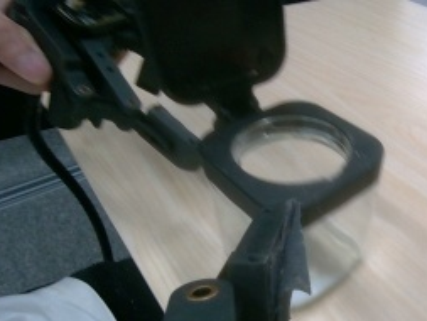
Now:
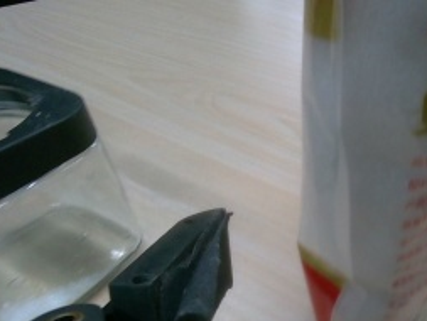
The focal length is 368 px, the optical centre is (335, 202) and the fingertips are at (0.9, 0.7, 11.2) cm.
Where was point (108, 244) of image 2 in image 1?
[338, 251]
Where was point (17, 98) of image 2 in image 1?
[330, 132]
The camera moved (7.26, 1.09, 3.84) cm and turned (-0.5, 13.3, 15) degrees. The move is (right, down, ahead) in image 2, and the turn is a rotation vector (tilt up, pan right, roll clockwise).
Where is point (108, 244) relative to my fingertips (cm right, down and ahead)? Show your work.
In image 1: (338, 251)
Lens distortion: small
With the camera's turn undone = (338, 251) rotated by (0.5, -13.3, -15) degrees = (265, 258)
Parallax in x = 265 - 108 = 157 px
Pixels from centre = 265 - 335 = -70 px
Depth = (focal length × move right - pixels from centre × move ahead) / parallax = (368 × 7.26 - (-70) × 3.84) / 157 = (2671.68 - (-268.8)) / 157 = 2940.48 / 157 = 18.7 cm
Right of the camera = (x - centre x) × depth / focal length = (108 - 335) × 18.7 / 368 = -11.5 cm
Down from the camera = (y - centre y) × depth / focal length = (244 - 202) × 18.7 / 368 = 2.1 cm
Offset = (right, down, depth) - fingertips = (-11.5, 2.1, 18.7) - (0.9, 0.7, 11.2) = (-12.4, 1.4, 7.5) cm
Would closing now pinch that exact spot? no
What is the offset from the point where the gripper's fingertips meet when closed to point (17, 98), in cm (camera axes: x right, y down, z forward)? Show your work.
In image 1: (330, 132)
Lens distortion: small
With the camera's turn undone = (330, 132) rotated by (0.5, -13.3, -15) degrees = (224, 141)
Parallax in x = 224 - 17 = 207 px
Pixels from centre = 224 - 335 = -111 px
Depth = (focal length × move right - pixels from centre × move ahead) / parallax = (368 × 7.26 - (-111) × 3.84) / 207 = (2671.68 - (-426.24)) / 207 = 3097.92 / 207 = 15.0 cm
Right of the camera ≈ -13.1 cm
Down from the camera ≈ -4.3 cm
Offset = (right, down, depth) - fingertips = (-13.1, -4.3, 15.0) - (0.9, 0.7, 11.2) = (-14.0, -5.0, 3.8) cm
Would closing now pinch that exact spot? no
